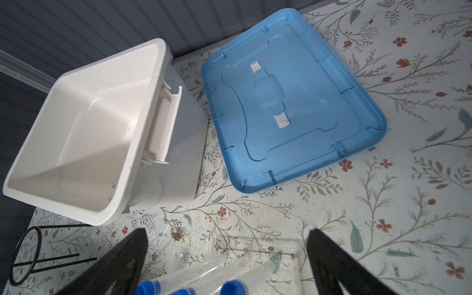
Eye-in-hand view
<question>If the gripper swept sideways toward the blue lid, which of its sides, right or left, would the gripper reach first, as seen from the camera?</question>
<answer>Left</answer>
<question>Should an alarm that triggers when the blue lid is left of the gripper in the camera view stay silent?</question>
<answer>Yes</answer>
